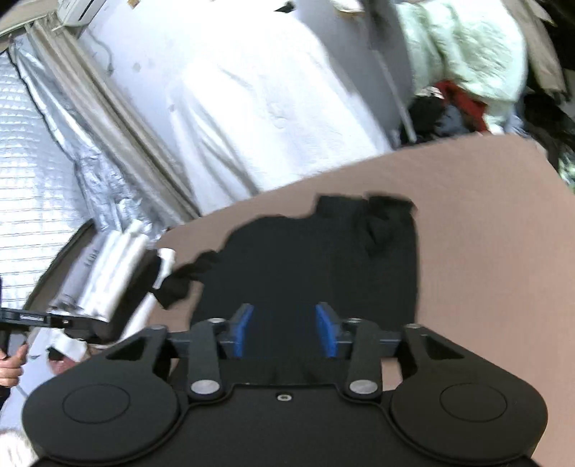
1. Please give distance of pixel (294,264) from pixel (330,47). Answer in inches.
33.2 inches
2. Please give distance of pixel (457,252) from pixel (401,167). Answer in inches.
12.4 inches
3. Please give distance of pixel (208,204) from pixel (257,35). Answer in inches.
30.3 inches
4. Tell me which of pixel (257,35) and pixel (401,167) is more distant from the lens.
I think pixel (257,35).
